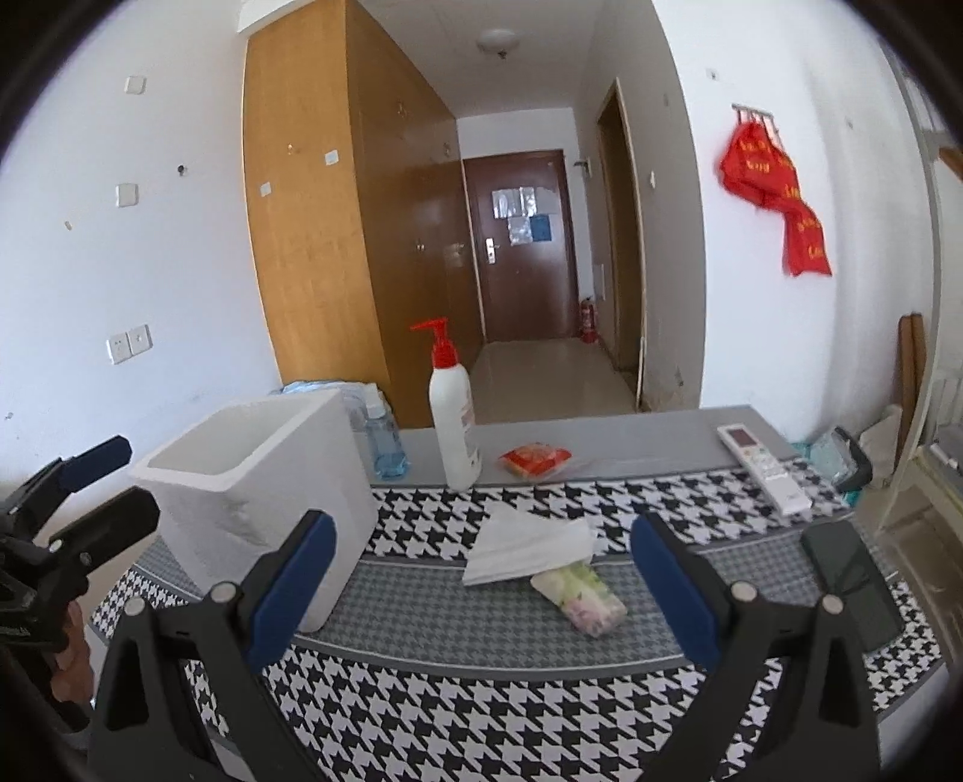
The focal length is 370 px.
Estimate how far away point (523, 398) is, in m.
2.552
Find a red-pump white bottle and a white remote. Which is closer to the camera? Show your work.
Red-pump white bottle: at (449, 389), depth ≈ 39.0 cm
White remote: at (790, 500), depth ≈ 28.2 cm
Compare the depths: 28.2 < 39.0
Closer: white remote
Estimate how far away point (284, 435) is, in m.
0.253
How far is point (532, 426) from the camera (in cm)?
55.8
